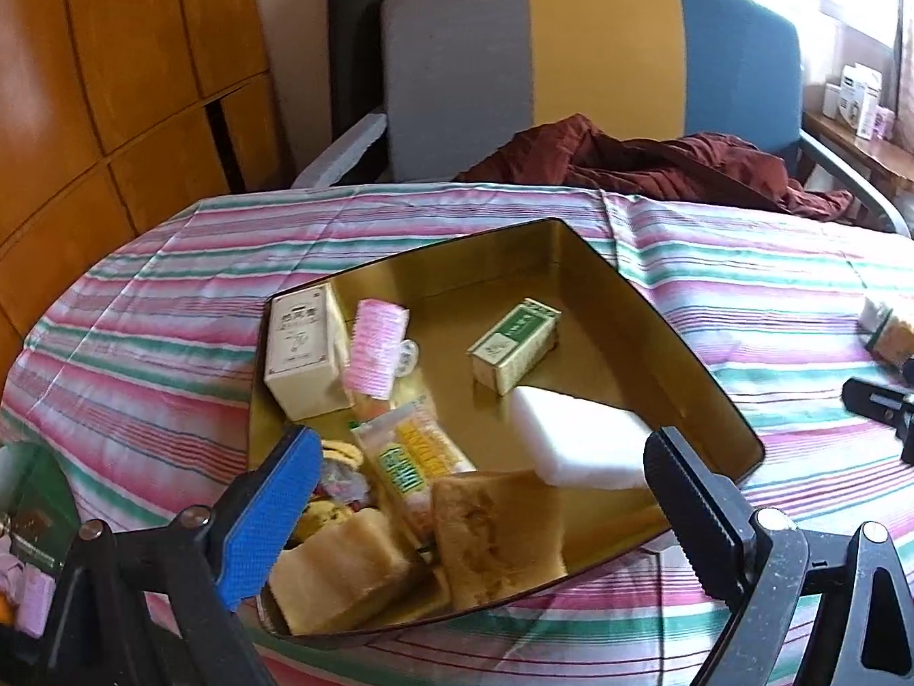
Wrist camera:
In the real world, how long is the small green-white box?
about 7.7 cm
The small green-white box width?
about 4.1 cm
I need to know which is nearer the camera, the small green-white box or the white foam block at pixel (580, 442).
the white foam block
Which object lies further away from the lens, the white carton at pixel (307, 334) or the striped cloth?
the striped cloth
